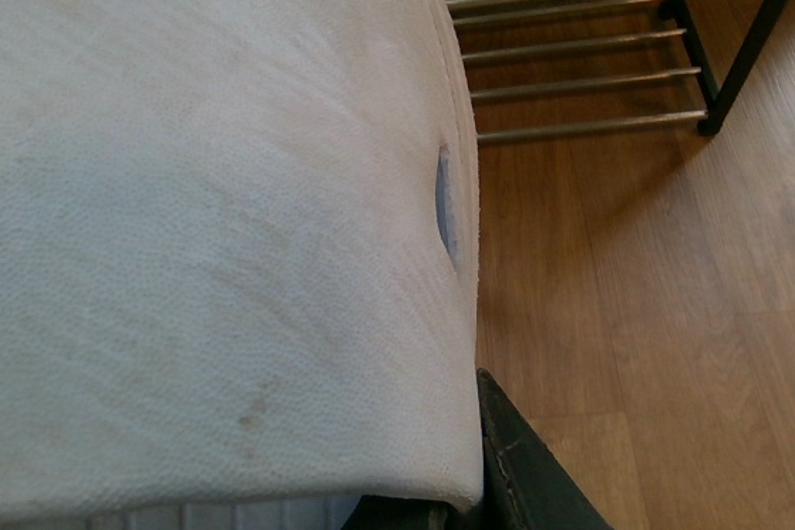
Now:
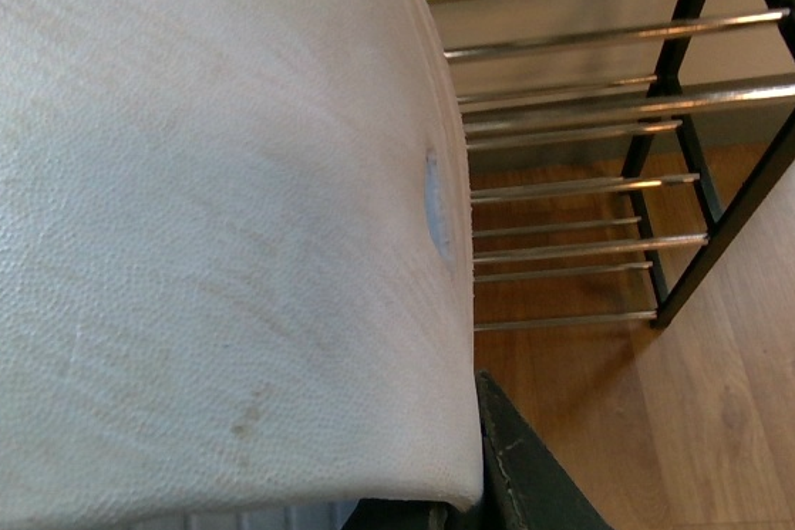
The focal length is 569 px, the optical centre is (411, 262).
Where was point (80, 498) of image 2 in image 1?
moved
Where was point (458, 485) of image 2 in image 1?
on the gripper
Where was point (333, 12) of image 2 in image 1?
moved
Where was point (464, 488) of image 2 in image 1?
on the gripper
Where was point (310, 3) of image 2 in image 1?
moved
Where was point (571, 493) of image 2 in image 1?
on the gripper
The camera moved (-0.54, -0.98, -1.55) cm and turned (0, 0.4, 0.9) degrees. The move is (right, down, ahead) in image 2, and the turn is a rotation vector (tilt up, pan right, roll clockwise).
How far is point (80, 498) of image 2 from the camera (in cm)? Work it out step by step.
Match in image 1: it moved, so can't triangulate
Depth ≈ 5.4 cm
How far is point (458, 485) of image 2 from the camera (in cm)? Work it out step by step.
Match in image 1: it moves with the camera, so can't triangulate
Depth ≈ 6.9 cm
